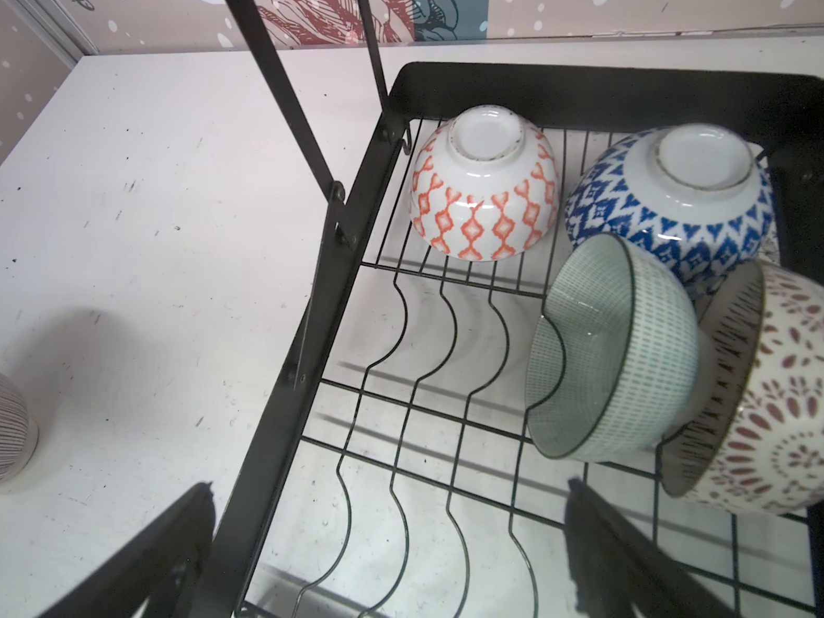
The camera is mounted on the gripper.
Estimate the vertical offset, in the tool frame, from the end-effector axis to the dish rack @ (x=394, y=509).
Down by 12.9 centimetres.
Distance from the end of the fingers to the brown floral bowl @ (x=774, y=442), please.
13.9 centimetres.
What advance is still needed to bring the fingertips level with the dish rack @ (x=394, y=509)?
8.6 centimetres.
